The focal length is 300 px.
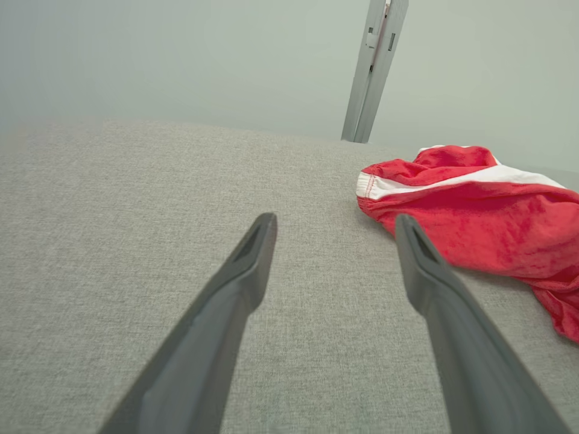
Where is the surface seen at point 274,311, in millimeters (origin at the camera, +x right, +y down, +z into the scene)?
(-9, 64, 203)

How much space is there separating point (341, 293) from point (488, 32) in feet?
2.354

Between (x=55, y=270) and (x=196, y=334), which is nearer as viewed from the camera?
(x=196, y=334)

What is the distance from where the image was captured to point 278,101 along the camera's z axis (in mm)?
695

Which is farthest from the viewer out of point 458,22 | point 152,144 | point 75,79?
point 75,79

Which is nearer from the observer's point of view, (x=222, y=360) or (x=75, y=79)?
(x=222, y=360)

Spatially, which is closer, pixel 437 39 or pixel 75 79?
pixel 437 39

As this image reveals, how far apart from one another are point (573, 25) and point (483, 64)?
21.9 cm

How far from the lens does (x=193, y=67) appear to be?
65.5 centimetres

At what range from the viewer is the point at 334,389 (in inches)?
6.77

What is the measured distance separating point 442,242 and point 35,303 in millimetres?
291

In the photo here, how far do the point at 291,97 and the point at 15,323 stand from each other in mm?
633

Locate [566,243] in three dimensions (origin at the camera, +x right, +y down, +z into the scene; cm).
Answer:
(20.7, 2.0, 19.1)

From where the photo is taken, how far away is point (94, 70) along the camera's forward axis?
26.22 inches

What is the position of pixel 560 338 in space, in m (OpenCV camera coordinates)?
(0.210, 0.096, 0.201)

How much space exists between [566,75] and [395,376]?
0.894 m

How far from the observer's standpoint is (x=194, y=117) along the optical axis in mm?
725

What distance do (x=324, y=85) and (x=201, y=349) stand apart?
69.7cm

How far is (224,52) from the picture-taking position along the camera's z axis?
633mm

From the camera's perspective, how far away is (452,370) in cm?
6.0

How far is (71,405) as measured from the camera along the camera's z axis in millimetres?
160

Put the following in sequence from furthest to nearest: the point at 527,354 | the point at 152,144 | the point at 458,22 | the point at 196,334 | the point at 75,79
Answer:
the point at 75,79 → the point at 458,22 → the point at 152,144 → the point at 527,354 → the point at 196,334

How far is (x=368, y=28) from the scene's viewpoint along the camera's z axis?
0.591 meters
